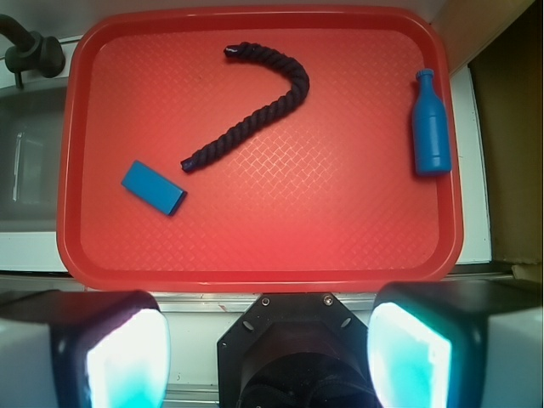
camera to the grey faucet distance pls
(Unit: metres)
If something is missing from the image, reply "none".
0.290 m
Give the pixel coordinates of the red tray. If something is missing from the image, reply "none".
(255, 255)
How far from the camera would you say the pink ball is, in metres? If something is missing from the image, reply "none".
none
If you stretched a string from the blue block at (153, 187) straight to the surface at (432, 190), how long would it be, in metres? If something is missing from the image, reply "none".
0.303 m
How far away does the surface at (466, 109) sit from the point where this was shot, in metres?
0.313 m
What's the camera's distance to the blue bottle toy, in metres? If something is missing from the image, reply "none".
0.282 m
